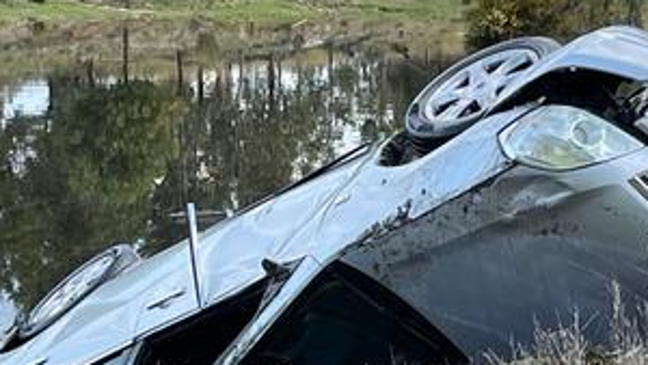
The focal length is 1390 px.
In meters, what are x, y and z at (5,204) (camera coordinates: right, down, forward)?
(-3.26, 0.22, 14.11)

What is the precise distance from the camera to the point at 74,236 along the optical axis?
12535 mm

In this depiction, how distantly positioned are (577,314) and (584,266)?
0.25 metres

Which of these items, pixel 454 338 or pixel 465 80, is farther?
pixel 465 80

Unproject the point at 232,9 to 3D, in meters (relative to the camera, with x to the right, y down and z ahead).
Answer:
(-3.05, -5.74, 45.96)

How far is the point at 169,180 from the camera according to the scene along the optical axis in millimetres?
15617

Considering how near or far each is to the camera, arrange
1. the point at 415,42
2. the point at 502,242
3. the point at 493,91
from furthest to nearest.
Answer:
1. the point at 415,42
2. the point at 493,91
3. the point at 502,242

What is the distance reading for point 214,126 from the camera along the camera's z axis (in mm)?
20215

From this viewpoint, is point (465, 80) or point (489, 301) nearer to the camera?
point (489, 301)

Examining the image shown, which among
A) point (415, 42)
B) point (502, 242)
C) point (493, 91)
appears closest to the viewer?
point (502, 242)

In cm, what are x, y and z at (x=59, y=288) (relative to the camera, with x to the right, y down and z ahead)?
(-171, 68, 892)

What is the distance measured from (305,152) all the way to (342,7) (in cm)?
3241

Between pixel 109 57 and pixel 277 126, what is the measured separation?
446 inches

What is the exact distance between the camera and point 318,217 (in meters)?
6.79

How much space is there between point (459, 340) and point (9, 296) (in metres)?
5.41

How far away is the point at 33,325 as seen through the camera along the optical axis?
25.9 ft

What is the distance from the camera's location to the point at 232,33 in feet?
128

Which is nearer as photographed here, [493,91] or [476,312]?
[476,312]

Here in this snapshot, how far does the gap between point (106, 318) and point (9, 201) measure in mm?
7572

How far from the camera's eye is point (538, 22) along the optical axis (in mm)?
38242

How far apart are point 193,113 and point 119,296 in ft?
47.4

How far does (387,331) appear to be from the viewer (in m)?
6.30

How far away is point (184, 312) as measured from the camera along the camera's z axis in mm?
6520
